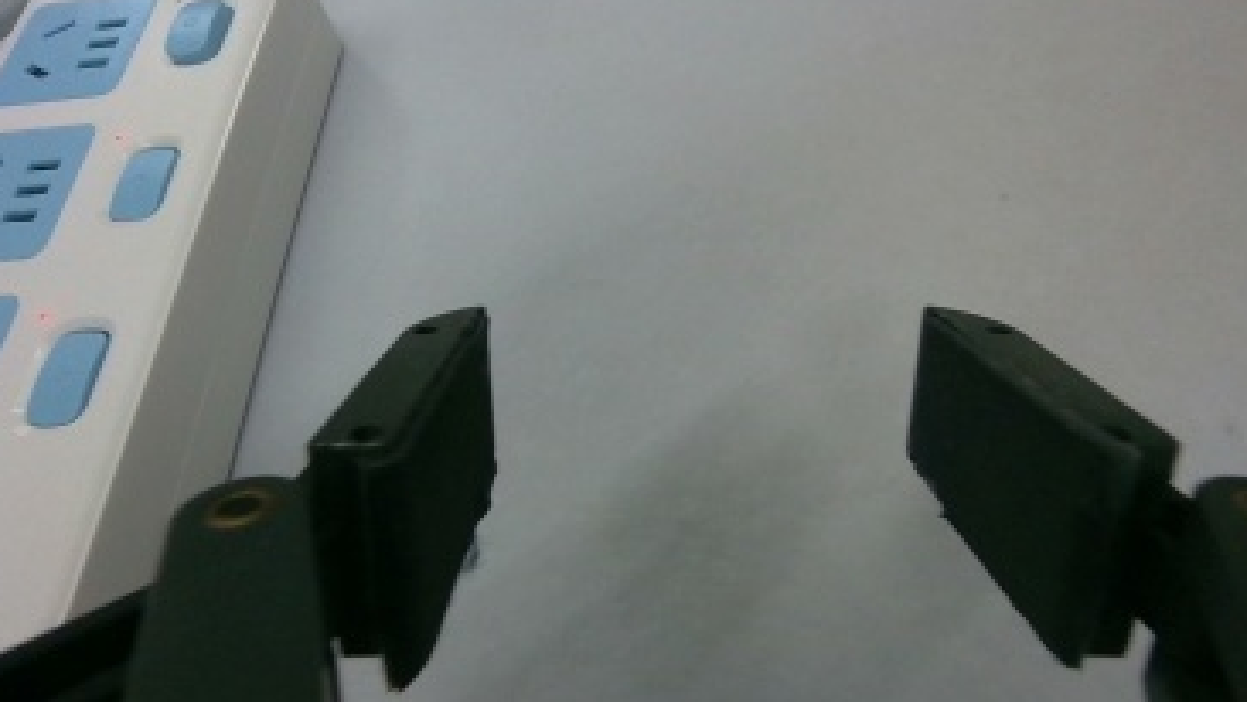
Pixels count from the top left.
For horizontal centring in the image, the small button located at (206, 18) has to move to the right.
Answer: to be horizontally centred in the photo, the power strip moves right.
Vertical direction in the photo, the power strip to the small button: up.
